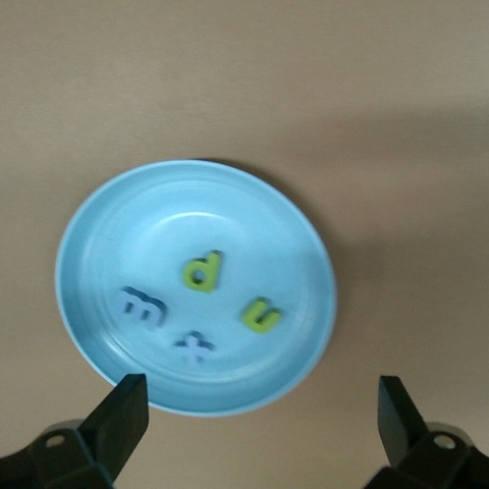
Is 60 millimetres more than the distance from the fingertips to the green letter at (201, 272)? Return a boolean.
False
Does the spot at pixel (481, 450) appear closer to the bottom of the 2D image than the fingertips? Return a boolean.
True
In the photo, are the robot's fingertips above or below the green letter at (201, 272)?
Below
